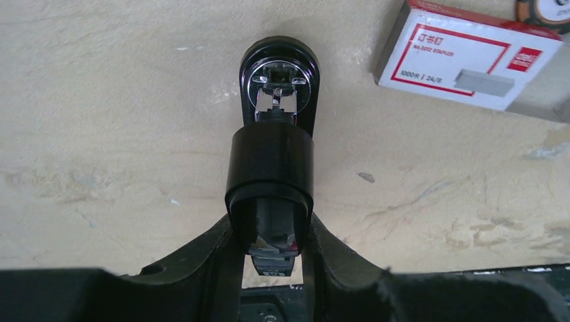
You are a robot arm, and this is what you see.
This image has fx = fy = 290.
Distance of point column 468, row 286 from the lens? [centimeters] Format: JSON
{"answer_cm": 3.3}
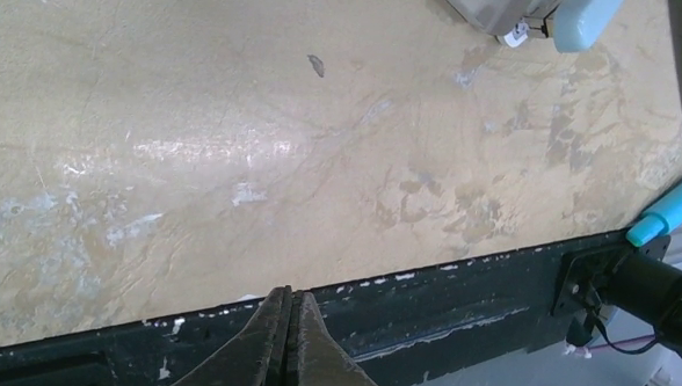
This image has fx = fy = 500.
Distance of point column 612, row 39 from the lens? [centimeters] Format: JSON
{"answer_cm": 40.5}
